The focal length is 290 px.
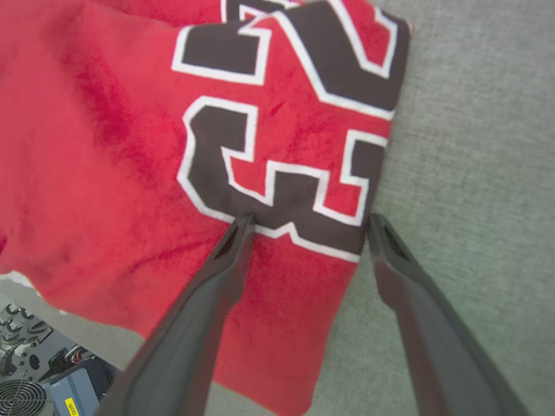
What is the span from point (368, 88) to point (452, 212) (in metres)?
0.053

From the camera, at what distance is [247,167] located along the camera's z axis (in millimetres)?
98

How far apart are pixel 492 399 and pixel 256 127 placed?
90 mm

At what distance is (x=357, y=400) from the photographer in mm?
116

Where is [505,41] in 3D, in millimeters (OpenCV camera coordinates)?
(80, -58, 89)

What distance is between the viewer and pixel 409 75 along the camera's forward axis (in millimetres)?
99

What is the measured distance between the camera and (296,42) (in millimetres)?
83

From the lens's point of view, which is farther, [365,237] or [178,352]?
[365,237]

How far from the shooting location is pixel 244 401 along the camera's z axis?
141 millimetres

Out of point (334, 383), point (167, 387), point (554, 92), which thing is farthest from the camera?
point (334, 383)

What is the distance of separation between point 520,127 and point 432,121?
2.9 cm

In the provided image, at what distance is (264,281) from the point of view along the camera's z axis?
0.116 meters

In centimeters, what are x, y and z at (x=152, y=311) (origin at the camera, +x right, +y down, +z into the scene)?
(-5.6, 4.7, 13.4)

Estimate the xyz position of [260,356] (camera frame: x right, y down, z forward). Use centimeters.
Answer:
(-0.7, 6.5, 12.4)

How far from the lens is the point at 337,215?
0.323ft

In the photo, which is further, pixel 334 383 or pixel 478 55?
pixel 334 383

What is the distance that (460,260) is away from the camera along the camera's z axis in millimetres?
97

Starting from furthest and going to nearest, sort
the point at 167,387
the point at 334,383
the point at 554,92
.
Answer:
1. the point at 334,383
2. the point at 554,92
3. the point at 167,387

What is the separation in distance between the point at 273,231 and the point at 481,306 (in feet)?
0.269

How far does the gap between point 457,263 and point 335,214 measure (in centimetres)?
4.9

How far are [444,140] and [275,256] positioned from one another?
3.00 inches

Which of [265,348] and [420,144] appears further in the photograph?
[265,348]

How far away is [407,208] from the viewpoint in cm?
10.1
